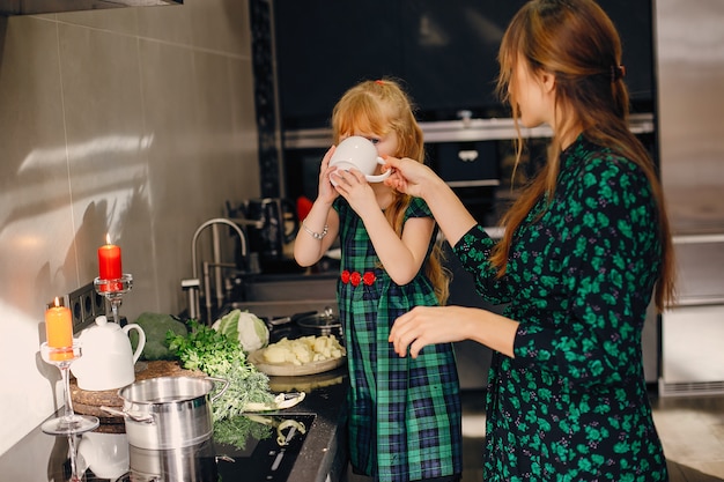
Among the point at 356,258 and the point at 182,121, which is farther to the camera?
the point at 182,121

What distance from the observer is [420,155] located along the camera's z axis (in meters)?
2.23

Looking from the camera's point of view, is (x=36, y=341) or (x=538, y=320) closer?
(x=538, y=320)

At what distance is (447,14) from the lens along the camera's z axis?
15.0 ft

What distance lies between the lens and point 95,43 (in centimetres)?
225

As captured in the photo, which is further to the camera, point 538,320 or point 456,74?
point 456,74

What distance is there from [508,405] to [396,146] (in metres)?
0.74

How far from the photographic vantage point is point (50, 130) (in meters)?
1.97

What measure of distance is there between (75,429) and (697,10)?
358cm

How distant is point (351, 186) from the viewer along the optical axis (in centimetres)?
194

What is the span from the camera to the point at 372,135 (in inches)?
83.4

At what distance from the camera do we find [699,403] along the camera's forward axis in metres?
4.16

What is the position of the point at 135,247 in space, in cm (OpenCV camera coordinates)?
(-60, 2, 249)

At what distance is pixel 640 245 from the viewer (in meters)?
1.40

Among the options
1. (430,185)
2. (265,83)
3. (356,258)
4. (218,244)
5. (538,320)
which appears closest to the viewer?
(538,320)

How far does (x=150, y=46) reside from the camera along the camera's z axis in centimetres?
270

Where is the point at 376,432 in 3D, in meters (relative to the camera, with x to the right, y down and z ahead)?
(0.03, 0.44, 2.13)

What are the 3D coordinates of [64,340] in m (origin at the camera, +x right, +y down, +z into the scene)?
(-0.55, 0.18, 1.71)

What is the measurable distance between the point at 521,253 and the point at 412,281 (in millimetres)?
669

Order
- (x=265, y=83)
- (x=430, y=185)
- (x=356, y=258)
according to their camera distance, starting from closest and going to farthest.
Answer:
(x=430, y=185), (x=356, y=258), (x=265, y=83)

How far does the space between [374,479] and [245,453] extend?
56 centimetres

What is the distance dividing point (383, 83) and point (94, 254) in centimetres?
79

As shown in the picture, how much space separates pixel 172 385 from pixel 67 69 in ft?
2.53
